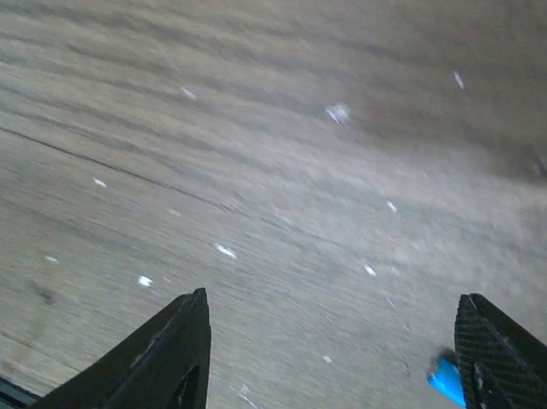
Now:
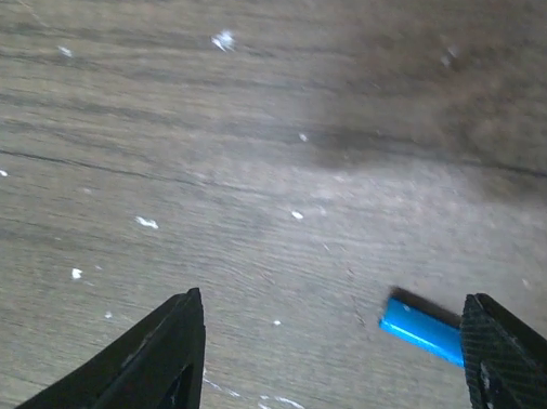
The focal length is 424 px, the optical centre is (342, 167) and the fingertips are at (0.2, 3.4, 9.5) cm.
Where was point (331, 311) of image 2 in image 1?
[381, 358]
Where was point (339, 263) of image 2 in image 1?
[399, 318]
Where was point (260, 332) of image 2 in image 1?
[308, 365]
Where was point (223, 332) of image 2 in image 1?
[273, 359]
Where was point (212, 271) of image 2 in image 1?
[277, 303]
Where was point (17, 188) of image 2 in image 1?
[109, 198]
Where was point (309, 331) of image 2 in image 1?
[355, 372]
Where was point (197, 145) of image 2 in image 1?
[291, 194]
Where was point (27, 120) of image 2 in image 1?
[137, 143]
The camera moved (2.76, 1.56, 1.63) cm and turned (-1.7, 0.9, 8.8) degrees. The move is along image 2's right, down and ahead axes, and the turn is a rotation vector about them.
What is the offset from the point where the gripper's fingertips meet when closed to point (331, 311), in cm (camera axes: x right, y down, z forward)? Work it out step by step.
In image 1: (381, 358)
Lens distortion: small
Without the rotation = (381, 358) rotated by (1.7, -0.9, -8.8) degrees = (401, 335)
Shift in x = 401 - 331 = 70 px
Pixels from centre = 401 - 342 = 59 px
Depth = (focal length * move right - pixels from centre * move ahead) / shift = (424 * 2.76 - 59 * 1.63) / 70 = (1170.24 - 96.17) / 70 = 1074.07 / 70 = 15.3 cm
Right of the camera = (x - centre x) * depth / focal length = (331 - 342) * 15.3 / 424 = -0.4 cm
Down from the camera = (y - centre y) * depth / focal length = (311 - 167) * 15.3 / 424 = 5.2 cm
From the fingertips = (right, down, depth) - fingertips = (-0.4, 5.2, 15.3) - (0.2, 3.4, 9.5) = (-0.6, 1.8, 5.8) cm
Between the fingers? no
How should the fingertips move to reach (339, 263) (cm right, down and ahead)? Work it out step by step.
In image 1: (399, 318)
Lens distortion: small
Without the rotation = (399, 318) rotated by (1.7, -0.9, -8.8) degrees = (413, 294)
Shift in x = 413 - 339 = 74 px
Pixels from centre = 413 - 342 = 71 px
Depth = (focal length * move right - pixels from centre * move ahead) / shift = (424 * 2.76 - 71 * 1.63) / 74 = (1170.24 - 115.73) / 74 = 1054.51 / 74 = 14.3 cm
Right of the camera = (x - centre x) * depth / focal length = (339 - 342) * 14.3 / 424 = -0.1 cm
Down from the camera = (y - centre y) * depth / focal length = (263 - 167) * 14.3 / 424 = 3.2 cm
From the fingertips = (right, down, depth) - fingertips = (-0.1, 3.2, 14.3) - (0.2, 3.4, 9.5) = (-0.3, -0.2, 4.8) cm
Between the fingers? no
